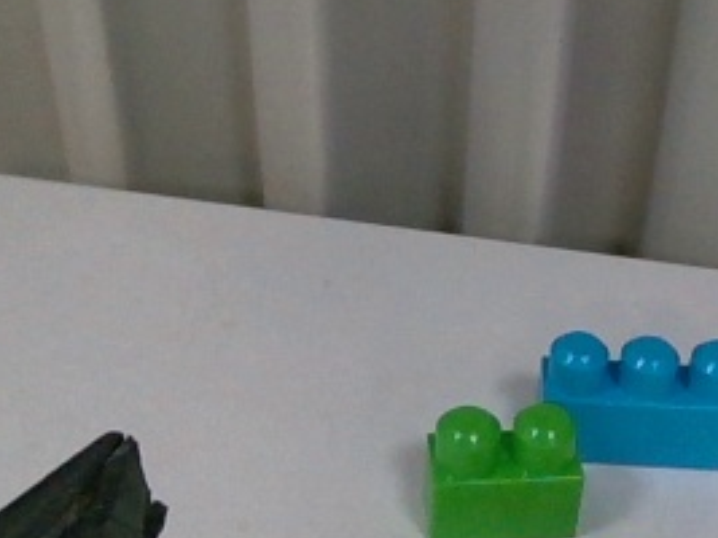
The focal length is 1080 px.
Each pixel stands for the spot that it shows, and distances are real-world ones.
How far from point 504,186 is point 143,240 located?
23.3 centimetres

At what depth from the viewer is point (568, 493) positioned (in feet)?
1.45

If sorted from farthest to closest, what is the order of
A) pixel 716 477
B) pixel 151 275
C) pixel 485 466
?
pixel 151 275 > pixel 716 477 > pixel 485 466

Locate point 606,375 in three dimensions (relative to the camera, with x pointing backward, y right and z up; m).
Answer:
(-0.481, 0.113, -0.048)

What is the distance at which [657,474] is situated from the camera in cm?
49.2

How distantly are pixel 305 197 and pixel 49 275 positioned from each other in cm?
18.0

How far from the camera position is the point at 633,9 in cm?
65.2

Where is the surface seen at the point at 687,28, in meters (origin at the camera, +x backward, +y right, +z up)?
(-0.621, 0.195, 0.143)

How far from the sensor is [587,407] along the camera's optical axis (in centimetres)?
47.7

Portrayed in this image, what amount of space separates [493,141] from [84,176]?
0.29 metres

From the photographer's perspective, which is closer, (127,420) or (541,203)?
(127,420)

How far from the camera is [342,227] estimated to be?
688 millimetres

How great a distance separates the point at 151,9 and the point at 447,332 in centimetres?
30.1

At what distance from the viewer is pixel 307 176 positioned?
728 mm

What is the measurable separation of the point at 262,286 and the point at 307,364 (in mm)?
78

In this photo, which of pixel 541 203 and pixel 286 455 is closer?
pixel 286 455

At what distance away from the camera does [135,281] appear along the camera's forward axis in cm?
63.5

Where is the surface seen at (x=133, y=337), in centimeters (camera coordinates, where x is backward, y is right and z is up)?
(-59.2, -12.0, -3.7)

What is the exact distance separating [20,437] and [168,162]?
0.978ft

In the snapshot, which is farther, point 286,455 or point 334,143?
point 334,143

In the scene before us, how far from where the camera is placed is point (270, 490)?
0.49 metres

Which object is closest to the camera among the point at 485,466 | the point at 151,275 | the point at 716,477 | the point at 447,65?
the point at 485,466

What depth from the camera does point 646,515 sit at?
1.542ft
